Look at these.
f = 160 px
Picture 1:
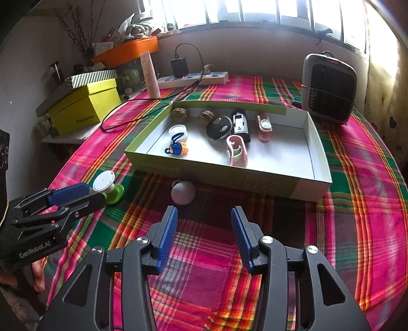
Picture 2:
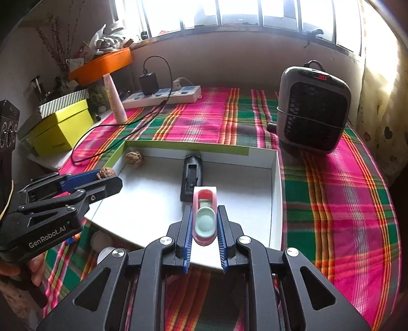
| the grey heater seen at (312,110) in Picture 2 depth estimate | 17 cm |
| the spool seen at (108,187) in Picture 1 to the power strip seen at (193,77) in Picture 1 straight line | 41 cm |
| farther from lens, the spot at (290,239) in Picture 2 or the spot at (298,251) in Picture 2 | The spot at (290,239) in Picture 2 |
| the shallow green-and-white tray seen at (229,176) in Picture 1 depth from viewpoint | 15 cm |
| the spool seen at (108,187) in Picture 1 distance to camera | 16 cm |
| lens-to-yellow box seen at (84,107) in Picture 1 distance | 34 cm |
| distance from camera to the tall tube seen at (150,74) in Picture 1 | 35 cm |
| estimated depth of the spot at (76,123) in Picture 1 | 38 cm |
